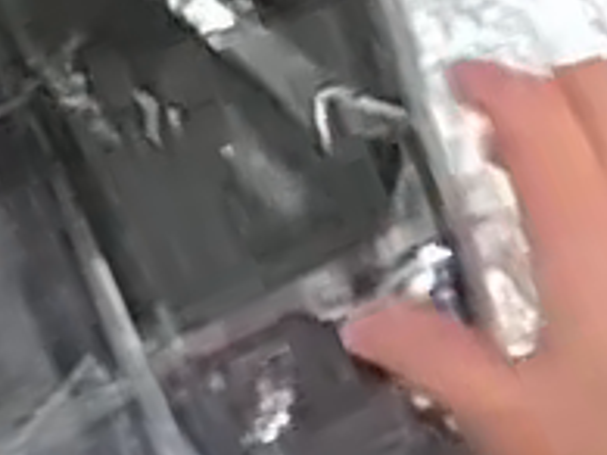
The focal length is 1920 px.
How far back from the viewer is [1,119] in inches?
19.67

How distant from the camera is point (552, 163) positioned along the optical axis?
477 mm

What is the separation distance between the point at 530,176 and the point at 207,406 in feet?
0.340

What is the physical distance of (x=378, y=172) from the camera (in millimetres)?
521

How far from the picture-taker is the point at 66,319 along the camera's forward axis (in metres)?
0.500

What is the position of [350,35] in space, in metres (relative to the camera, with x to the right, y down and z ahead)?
(0.013, -0.053, 0.531)

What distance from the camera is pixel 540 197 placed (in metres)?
0.477

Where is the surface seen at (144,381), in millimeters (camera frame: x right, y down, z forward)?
(-41, 40, 500)

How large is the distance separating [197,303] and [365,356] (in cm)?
4.7

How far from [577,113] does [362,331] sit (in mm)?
80

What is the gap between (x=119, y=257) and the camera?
50.5 centimetres

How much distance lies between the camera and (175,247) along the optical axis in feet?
1.664

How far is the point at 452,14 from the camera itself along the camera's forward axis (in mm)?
562

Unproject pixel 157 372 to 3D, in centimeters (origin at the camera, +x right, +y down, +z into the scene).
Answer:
(-3.8, 3.8, 50.1)

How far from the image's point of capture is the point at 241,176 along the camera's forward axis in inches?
20.15
